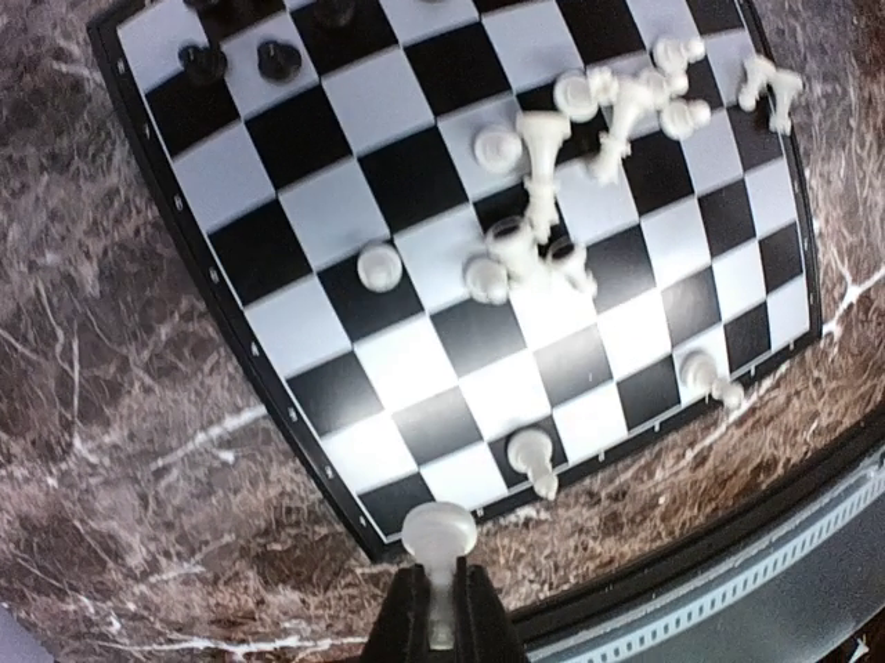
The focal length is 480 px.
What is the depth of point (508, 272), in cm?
17.2
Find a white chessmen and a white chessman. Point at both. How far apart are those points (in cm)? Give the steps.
White chessmen: pixel (530, 448), depth ~ 19.4 cm
White chessman: pixel (699, 373), depth ~ 19.3 cm
Gap across the image ~ 8.6 cm
Depth gap = 19.4 - 19.3 = 0.1 cm
Distance = sqrt(gap across the image**2 + depth gap**2) = sqrt(8.6**2 + 0.1**2) = 8.6 cm
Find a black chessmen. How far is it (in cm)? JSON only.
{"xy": [278, 58], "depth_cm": 13.8}
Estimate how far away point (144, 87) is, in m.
0.142
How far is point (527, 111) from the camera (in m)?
0.160
